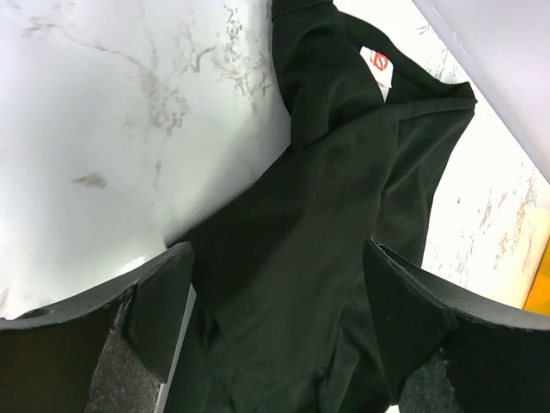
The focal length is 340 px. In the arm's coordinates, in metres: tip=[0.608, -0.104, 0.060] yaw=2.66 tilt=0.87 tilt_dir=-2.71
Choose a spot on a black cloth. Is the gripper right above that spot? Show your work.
Black cloth: pixel (281, 340)
Where the gripper would land: (247, 235)
Offset right in the picture: about 0.021 m
Offset up in the picture: about -0.068 m
Picture right, in the arm's axes = (cos(yaw), sin(yaw)) = (cos(2.66), sin(2.66)) = (-0.886, 0.463)
Picture up, in the arm's axes = (-sin(yaw), cos(yaw)) = (-0.463, -0.886)
Move = offset right * picture right + offset up * picture up = 0.021 * (-0.886, 0.463) + (-0.068) * (-0.463, -0.886) = (0.013, 0.070) m
Goal = tip + move = (0.608, -0.104) + (0.013, 0.070) = (0.621, -0.034) m
Distance to move = sqrt(0.013^2 + 0.070^2) = 0.071 m
Lined up (within 0.02 m)? 0.071 >= 0.02, so no
